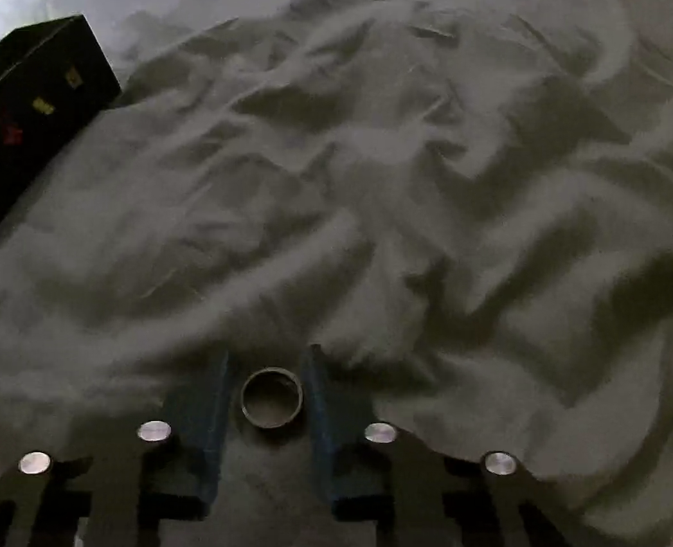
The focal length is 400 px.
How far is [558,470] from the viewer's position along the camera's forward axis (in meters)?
0.097

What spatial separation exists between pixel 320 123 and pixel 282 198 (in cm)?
4.3

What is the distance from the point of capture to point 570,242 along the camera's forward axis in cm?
12.9

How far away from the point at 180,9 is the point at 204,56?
9.5cm

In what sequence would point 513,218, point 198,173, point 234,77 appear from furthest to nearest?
point 234,77
point 198,173
point 513,218

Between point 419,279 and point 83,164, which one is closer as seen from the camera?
point 419,279

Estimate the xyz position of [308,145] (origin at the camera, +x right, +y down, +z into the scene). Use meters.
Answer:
(-0.011, -0.055, 0.164)

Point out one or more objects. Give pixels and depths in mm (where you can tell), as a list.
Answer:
- grey duvet [462,167]: 146 mm
- dark metal ring [270,397]

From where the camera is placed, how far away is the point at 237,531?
0.096 metres

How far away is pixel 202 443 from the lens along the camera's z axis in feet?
0.246

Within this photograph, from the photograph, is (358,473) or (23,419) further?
(23,419)

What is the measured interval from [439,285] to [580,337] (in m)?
0.055

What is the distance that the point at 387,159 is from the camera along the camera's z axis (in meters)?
0.154

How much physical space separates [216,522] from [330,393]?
0.054 meters

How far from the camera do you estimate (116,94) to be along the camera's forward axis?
0.713 ft

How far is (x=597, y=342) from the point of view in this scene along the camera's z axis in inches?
4.55

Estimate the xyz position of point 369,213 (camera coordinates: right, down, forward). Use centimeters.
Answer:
(1.3, -2.2, 14.7)

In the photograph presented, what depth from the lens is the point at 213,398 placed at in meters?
0.091
